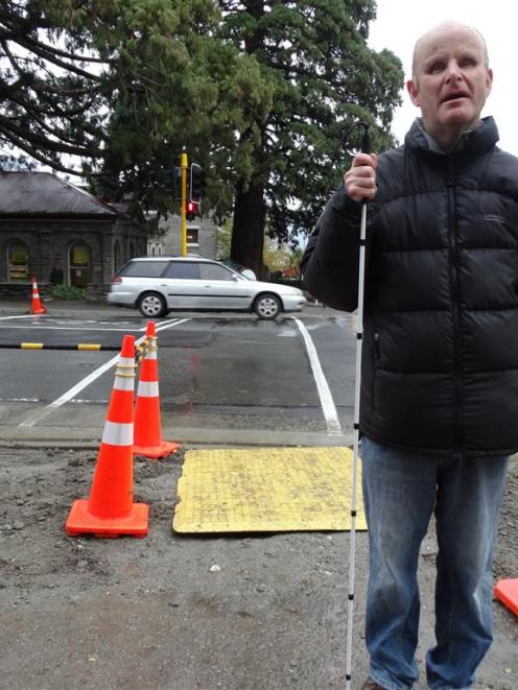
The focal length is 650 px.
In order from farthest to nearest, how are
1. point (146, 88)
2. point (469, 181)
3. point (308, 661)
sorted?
point (146, 88)
point (308, 661)
point (469, 181)

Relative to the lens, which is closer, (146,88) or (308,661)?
(308,661)

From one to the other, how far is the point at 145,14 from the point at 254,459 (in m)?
13.7

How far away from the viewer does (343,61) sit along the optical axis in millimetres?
24734

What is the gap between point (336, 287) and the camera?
6.99 ft

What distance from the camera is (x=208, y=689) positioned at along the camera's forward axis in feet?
7.54

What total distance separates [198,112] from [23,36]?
5.00 meters

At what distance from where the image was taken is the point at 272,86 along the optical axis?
19719 mm

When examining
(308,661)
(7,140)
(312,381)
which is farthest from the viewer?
(7,140)

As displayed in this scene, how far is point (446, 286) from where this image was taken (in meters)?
1.96

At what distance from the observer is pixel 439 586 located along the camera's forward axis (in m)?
2.27

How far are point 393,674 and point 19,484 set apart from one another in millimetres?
2858

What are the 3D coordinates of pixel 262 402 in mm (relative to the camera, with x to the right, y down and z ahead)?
(40, 635, 7152)

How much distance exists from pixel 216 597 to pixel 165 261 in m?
15.4

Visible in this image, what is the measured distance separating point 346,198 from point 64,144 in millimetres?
21499

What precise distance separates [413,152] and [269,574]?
6.80 feet

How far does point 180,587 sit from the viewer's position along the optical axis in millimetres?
3008

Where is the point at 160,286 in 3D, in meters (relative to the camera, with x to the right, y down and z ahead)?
(-2.66, -1.58, 17.44)

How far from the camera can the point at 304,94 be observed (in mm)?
24375

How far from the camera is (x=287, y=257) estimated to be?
5866 cm

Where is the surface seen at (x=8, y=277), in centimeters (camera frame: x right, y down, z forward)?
(-1057, -287, 2733)

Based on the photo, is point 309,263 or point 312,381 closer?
point 309,263

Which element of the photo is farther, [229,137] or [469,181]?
[229,137]
